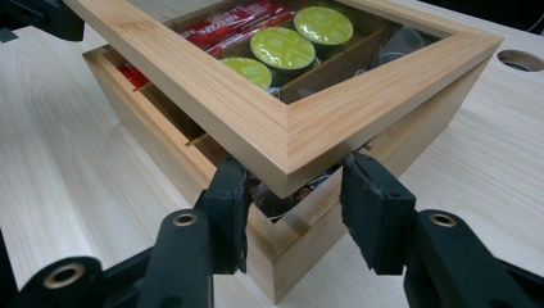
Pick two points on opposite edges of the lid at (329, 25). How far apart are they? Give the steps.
Physical size ≈ 5.2 cm
Opposite edges: (295, 25), (352, 25)
Size in pixels = 352 - 295 = 57 px
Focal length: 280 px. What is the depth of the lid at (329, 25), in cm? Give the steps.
Depth = focal length * physical size / size in pixels = 280 * 5.2 / 57 = 25.5 cm
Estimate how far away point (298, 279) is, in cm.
17.1
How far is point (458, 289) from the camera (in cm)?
4.7
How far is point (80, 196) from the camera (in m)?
0.222
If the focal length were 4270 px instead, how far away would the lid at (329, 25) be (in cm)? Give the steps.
Depth = focal length * physical size / size in pixels = 4270 * 5.2 / 57 = 389.5 cm
